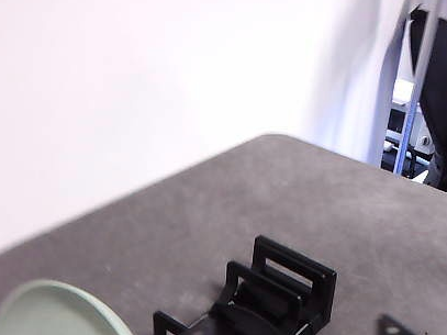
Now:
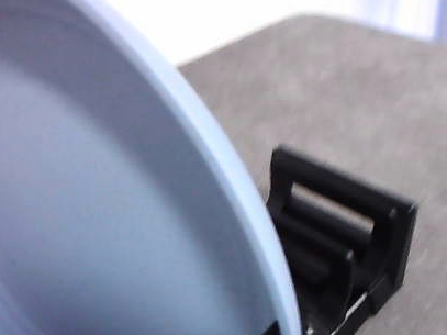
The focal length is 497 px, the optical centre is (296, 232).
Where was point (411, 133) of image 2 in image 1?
[341, 227]
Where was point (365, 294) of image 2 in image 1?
[307, 324]
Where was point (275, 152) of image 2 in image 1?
[258, 236]
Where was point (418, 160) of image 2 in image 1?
[345, 246]
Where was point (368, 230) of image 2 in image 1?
[309, 286]
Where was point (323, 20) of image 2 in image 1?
[285, 140]
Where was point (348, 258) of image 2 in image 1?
[298, 299]
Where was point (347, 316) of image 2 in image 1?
out of view
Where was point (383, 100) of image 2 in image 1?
[324, 203]
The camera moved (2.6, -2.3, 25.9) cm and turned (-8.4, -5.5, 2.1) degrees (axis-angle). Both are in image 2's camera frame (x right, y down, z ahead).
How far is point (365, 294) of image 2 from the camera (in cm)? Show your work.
Same point in image 1: (307, 324)
Lens distortion: small
With the camera's turn undone = (307, 324) rotated by (8.4, 5.5, -2.1) degrees = (357, 249)
Parallax in y = 249 − 294 = -45 px
Pixels from centre = 249 − 232 = 17 px
Depth = (focal length × move down − pixels from centre × move ahead) ÷ parallax = (497 × (-2.3) − 17 × 25.9) ÷ (-45) = (-1143.1 − 440.3) ÷ (-45) = -1583.4 ÷ (-45) = 35.2 cm
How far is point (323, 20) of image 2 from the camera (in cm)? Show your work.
Same point in image 1: (285, 140)
Lens distortion: small
With the camera's turn undone = (285, 140) rotated by (8.4, 5.5, -2.1) degrees = (328, 61)
Parallax in y = 61 − 20 = 41 px
Pixels from centre = 61 − 232 = -171 px
Depth = (focal length × move down − pixels from centre × move ahead) ÷ parallax = (497 × (-2.3) − (-171) × 25.9) ÷ 41 = (-1143.1 − (-4428.9)) ÷ 41 = 3285.8 ÷ 41 = 80.1 cm
